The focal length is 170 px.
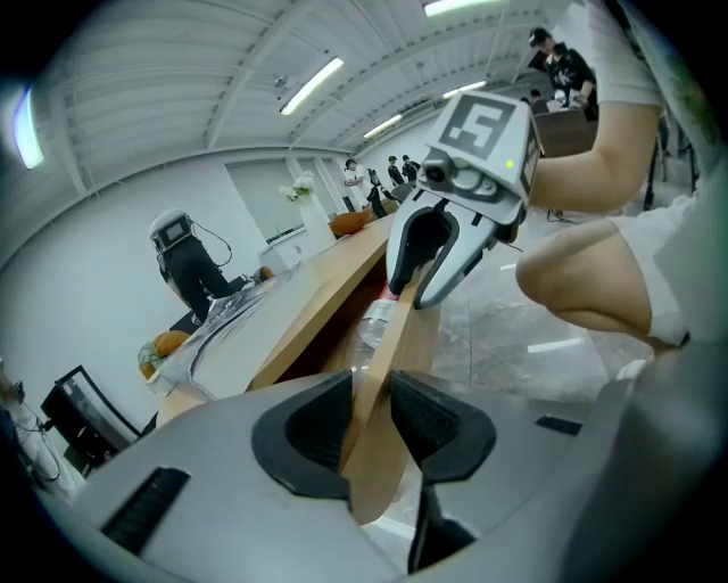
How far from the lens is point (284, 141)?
274.9 centimetres

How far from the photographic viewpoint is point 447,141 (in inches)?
4.43

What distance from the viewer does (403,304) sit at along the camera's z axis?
15.4 centimetres

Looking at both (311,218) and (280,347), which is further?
(311,218)

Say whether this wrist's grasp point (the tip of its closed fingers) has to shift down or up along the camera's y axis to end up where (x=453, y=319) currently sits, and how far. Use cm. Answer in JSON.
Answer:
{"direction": "down", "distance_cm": 6.9}

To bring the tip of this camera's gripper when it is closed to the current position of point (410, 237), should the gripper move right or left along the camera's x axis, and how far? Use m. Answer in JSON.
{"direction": "right", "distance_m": 0.038}

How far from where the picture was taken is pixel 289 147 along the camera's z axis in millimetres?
3012

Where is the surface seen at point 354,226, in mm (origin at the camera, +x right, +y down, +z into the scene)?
(-55, -269, 695)

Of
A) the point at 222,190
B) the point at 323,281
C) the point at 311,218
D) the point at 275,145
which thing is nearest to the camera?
the point at 323,281

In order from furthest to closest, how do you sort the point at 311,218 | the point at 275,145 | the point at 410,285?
the point at 275,145
the point at 311,218
the point at 410,285

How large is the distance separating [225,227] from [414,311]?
2.950 meters

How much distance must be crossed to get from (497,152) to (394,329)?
0.526ft

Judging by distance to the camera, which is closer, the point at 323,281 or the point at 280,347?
the point at 280,347

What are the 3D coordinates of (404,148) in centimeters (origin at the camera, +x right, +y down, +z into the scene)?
(114.3, -439.4, 438.9)

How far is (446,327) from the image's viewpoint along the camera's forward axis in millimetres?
643

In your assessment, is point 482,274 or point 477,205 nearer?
point 477,205

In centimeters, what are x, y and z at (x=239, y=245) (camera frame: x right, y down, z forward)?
(-189.4, -66.0, 215.7)

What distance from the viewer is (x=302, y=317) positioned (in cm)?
16.9

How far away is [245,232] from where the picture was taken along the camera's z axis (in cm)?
224.7

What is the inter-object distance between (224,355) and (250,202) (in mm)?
3396

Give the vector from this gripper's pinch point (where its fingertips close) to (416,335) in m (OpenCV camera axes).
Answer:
(0.038, -0.011, 0.044)

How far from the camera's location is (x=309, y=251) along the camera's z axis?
103.97 inches

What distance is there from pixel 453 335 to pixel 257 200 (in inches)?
136.37

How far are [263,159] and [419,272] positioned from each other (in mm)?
4180

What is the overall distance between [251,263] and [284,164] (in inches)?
99.87

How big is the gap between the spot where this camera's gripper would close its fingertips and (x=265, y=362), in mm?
92

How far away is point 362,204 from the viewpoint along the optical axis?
4964mm
